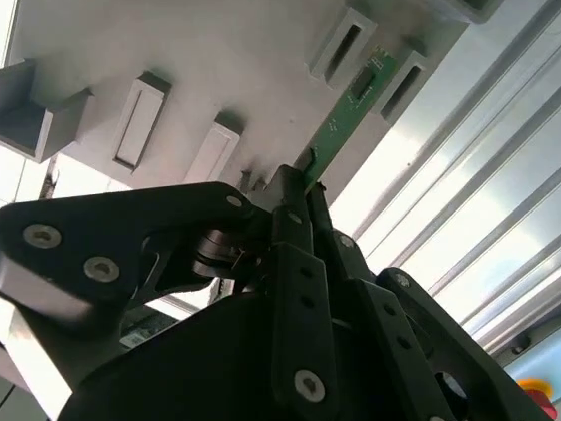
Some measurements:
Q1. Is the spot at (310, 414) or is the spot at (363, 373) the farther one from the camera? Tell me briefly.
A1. Looks like the spot at (363, 373).

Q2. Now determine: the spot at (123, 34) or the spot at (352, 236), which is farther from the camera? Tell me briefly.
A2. The spot at (352, 236) lies farther out.

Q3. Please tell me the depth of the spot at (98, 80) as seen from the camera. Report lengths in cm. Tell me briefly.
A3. About 22.3 centimetres.

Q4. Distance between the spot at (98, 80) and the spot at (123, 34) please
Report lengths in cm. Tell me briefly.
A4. I get 3.1 centimetres.

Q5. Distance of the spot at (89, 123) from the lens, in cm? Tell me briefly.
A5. I'd estimate 23.6 centimetres.

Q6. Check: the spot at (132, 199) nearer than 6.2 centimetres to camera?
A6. No

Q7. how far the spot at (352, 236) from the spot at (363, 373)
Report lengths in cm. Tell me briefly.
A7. I get 20.0 centimetres.

